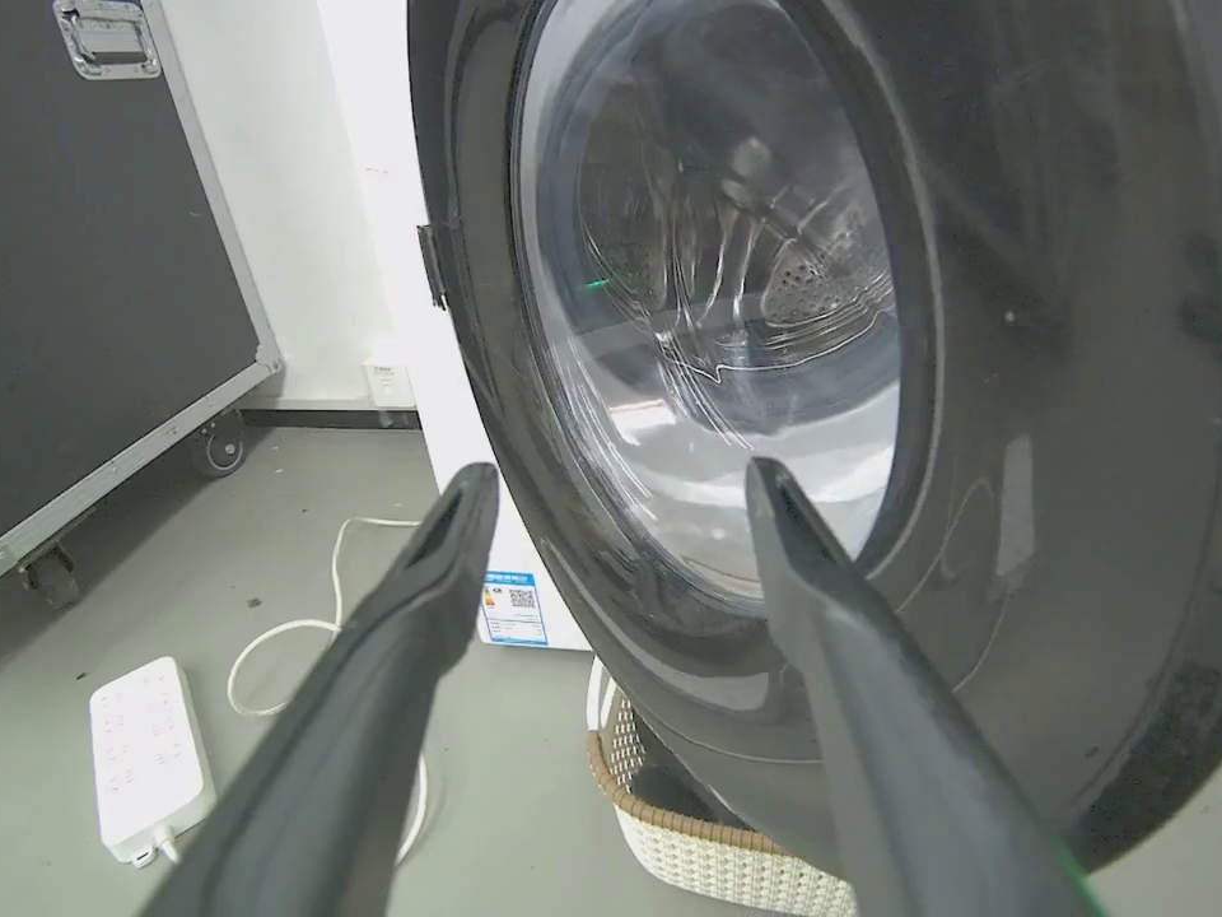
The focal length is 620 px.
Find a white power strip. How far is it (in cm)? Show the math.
Location: (153, 778)
Opposite edges: (96, 776), (203, 748)
Size in the image = √((203 - 96)² + (776 - 748)²) = 111 px
True size ≈ 10.9 cm
Distance from the camera = focal length × true size / size in the image = 620 × 10.9 / 111 = 60.9 cm
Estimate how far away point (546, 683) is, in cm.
69.2
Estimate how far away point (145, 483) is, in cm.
117.3
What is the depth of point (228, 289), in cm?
108.4
